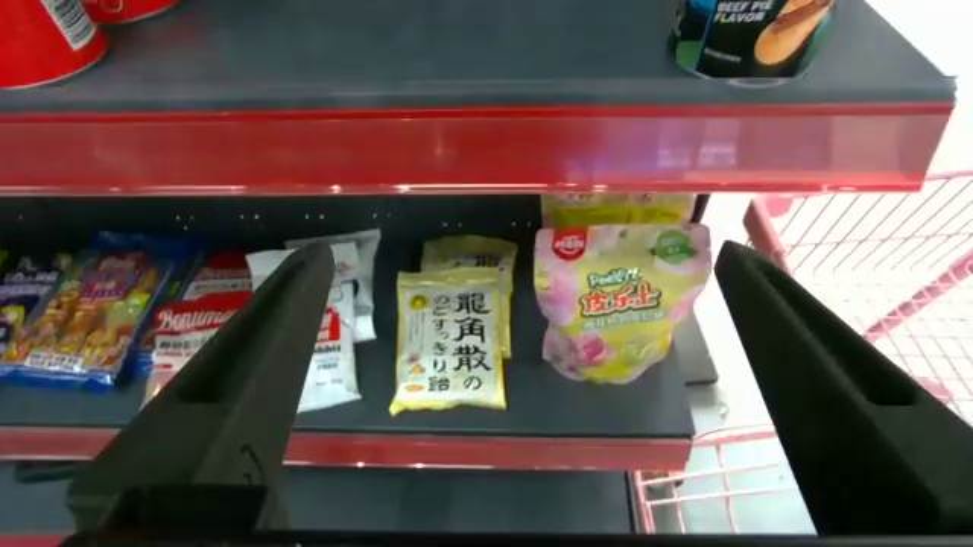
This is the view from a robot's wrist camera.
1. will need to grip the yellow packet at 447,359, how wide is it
121 mm
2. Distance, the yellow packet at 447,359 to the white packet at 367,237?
228 mm
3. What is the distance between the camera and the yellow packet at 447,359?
586 mm
